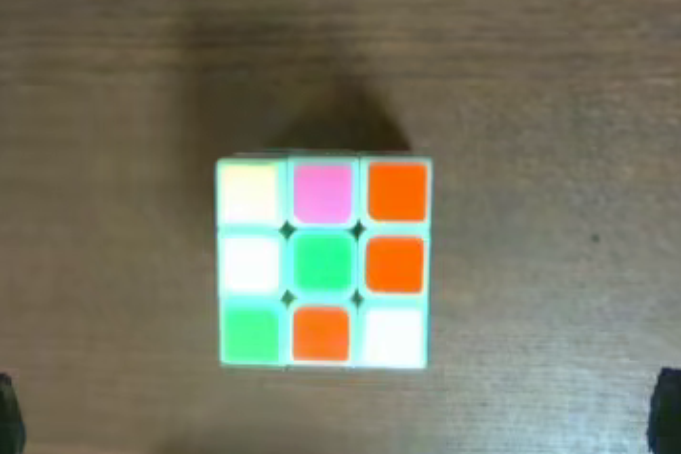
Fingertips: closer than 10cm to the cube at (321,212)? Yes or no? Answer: yes
